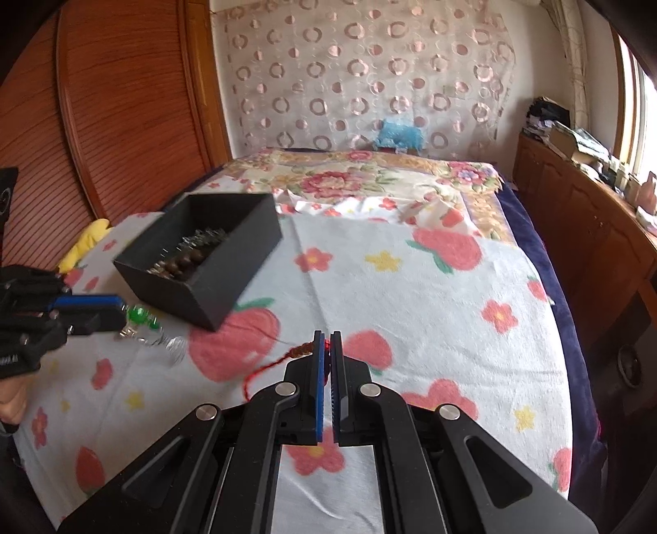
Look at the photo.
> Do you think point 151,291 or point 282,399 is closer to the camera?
point 282,399
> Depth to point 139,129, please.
around 710 millimeters
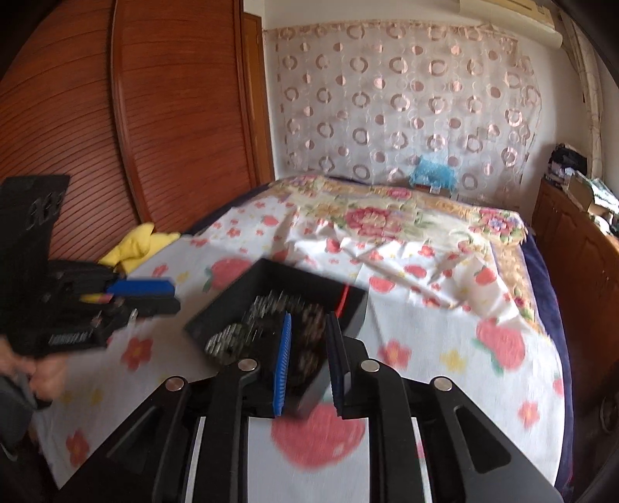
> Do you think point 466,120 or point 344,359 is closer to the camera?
point 344,359
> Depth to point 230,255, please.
around 377 millimeters
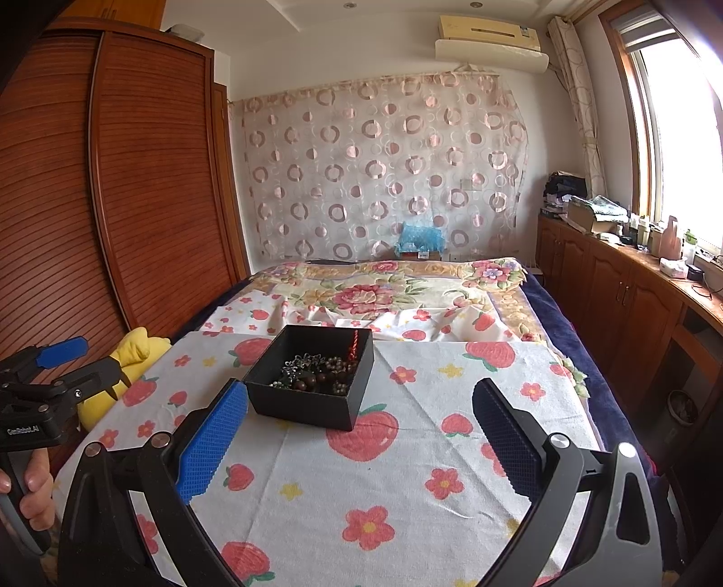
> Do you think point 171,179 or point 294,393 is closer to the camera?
point 294,393
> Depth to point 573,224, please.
around 1339 millimeters
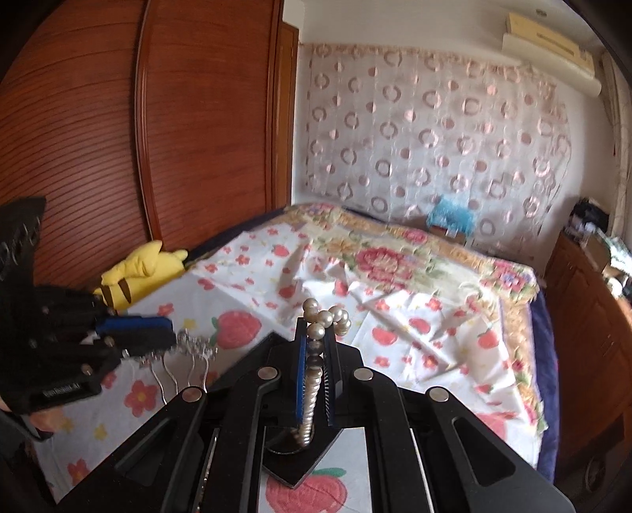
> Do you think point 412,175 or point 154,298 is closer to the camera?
point 154,298
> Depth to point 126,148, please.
around 588 millimeters
